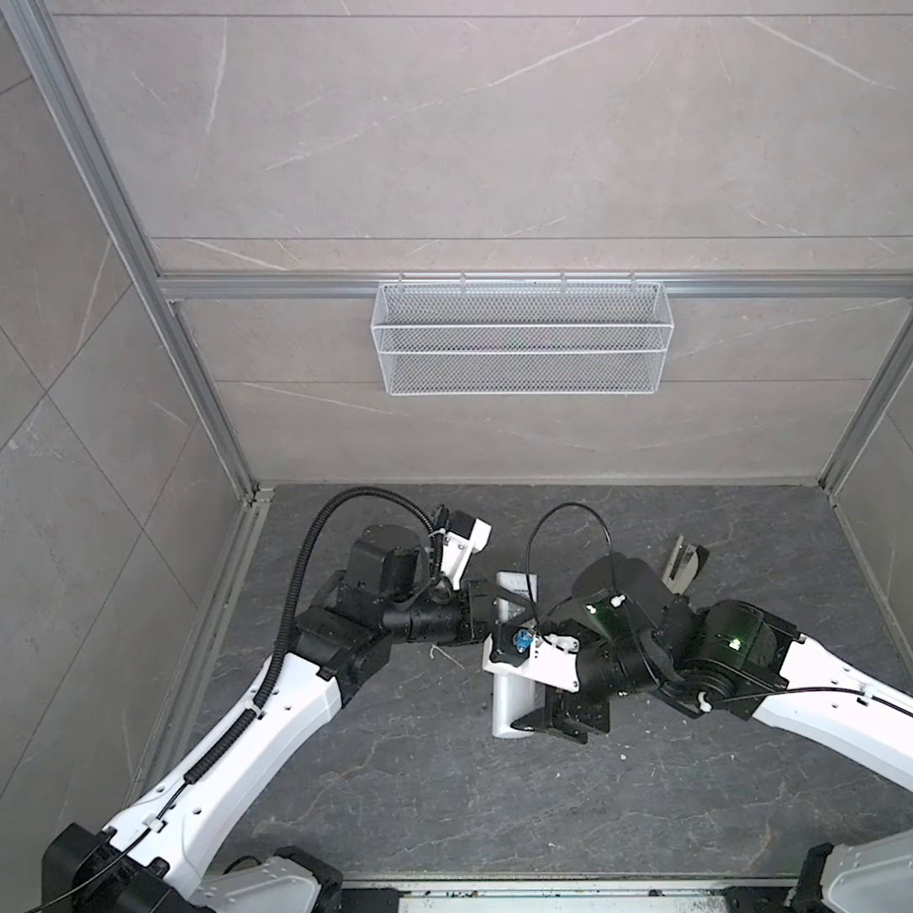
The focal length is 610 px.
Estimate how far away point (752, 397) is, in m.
1.10
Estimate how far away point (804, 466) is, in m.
1.25
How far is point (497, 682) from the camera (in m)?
0.68
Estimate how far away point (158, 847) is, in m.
0.41
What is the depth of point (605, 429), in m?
1.17
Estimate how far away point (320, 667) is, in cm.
51.8
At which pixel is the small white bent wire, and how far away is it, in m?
(431, 653), 0.988 m
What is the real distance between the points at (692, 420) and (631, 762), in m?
0.63
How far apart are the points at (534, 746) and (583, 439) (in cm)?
57.8
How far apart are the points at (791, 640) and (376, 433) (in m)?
0.88
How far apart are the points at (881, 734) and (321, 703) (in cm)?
42.6
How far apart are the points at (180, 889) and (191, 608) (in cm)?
76.4
